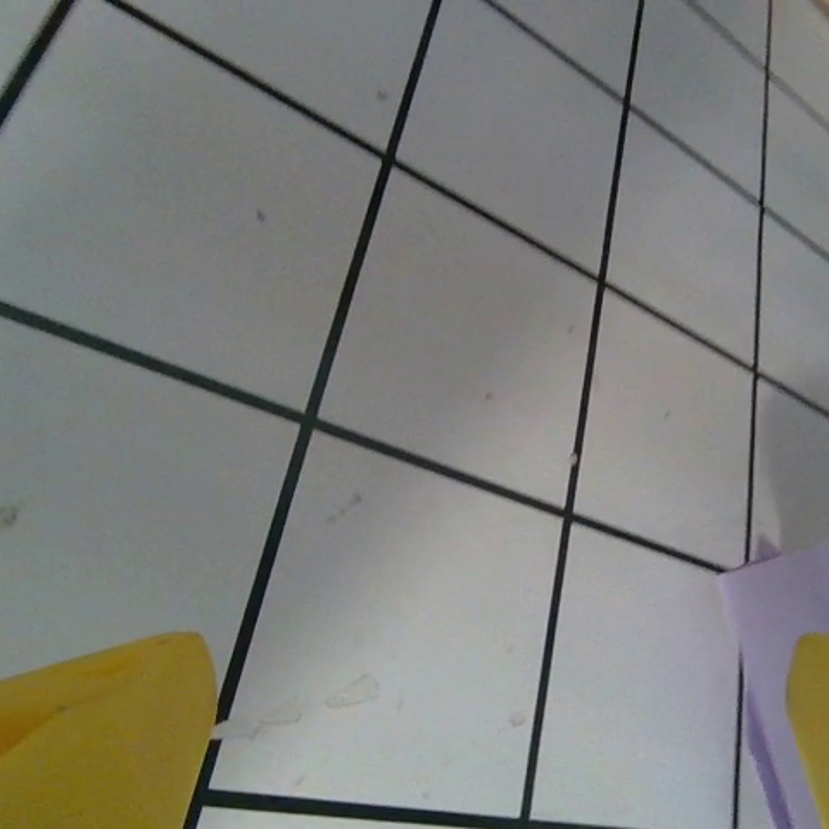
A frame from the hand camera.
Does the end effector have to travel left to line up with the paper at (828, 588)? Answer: no
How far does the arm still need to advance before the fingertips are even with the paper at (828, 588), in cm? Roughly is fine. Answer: 18 cm
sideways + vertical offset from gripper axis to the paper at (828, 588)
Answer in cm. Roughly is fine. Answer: right: 16 cm, then down: 14 cm
